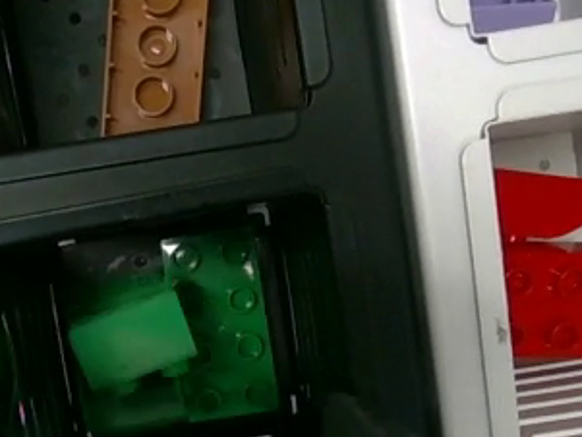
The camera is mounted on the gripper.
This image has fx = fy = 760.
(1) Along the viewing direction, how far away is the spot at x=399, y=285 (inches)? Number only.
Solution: 6.5
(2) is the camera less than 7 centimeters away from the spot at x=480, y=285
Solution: Nope.
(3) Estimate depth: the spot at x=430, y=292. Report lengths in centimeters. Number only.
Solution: 16.4
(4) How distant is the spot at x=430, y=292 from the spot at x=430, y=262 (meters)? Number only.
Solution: 0.006
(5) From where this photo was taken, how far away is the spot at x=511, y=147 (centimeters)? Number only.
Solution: 28.1
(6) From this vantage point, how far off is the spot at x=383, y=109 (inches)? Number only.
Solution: 6.5
